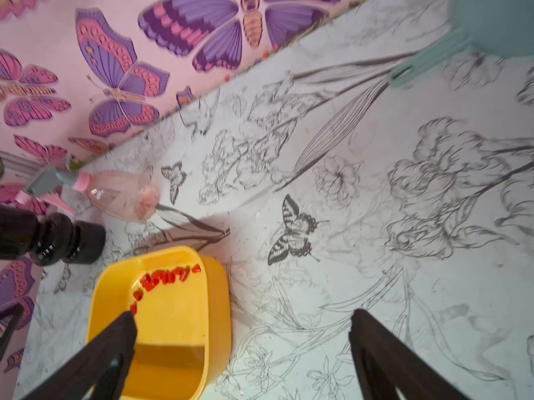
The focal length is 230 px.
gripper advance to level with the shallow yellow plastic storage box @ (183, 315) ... 169 millimeters
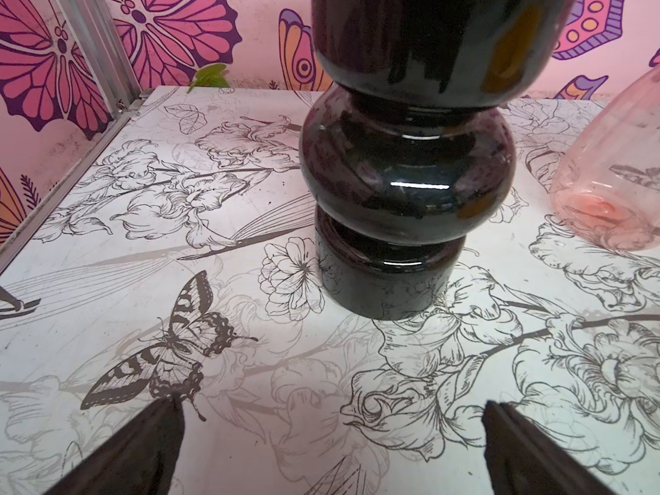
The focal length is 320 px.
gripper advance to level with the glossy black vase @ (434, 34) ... 43 millimeters
